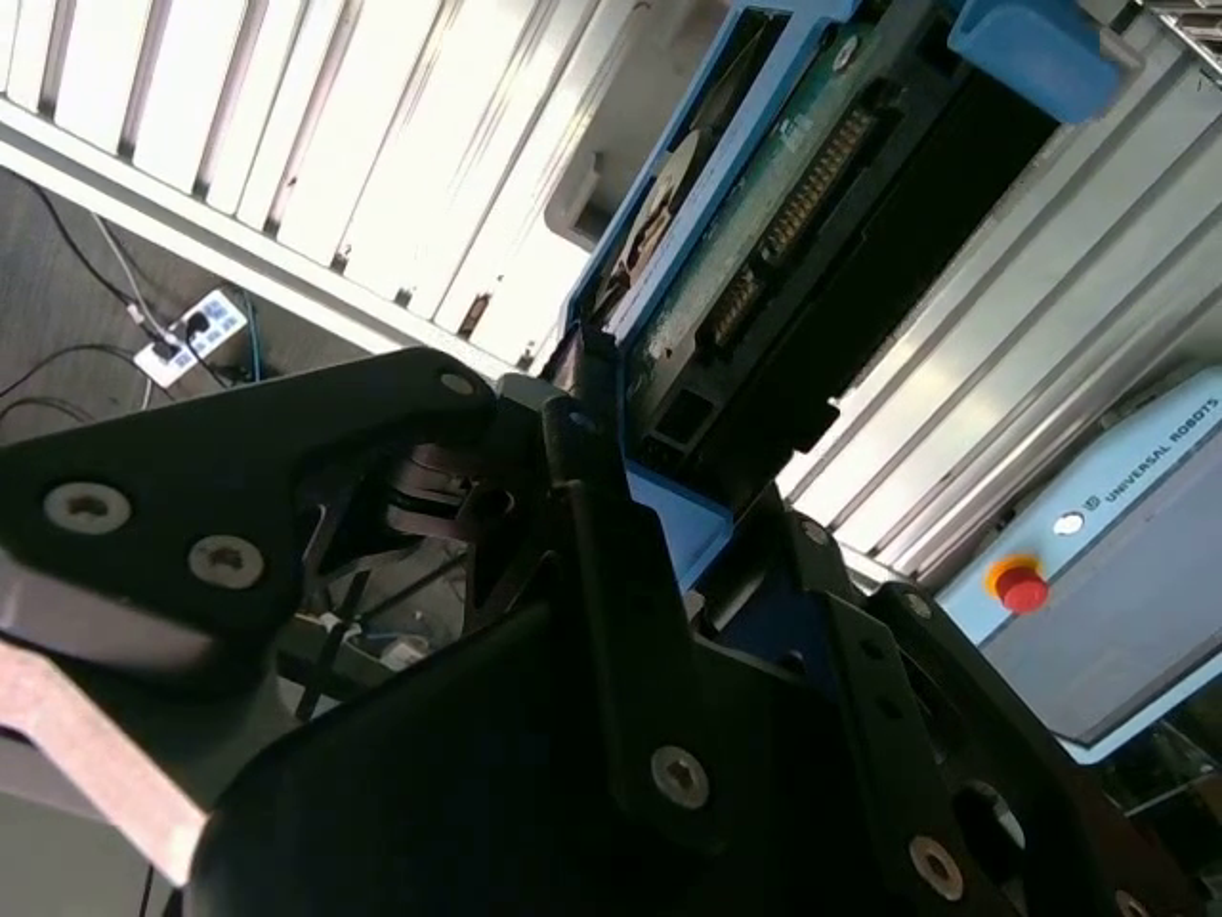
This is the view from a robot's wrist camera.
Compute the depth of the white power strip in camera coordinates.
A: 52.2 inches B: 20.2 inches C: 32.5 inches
A

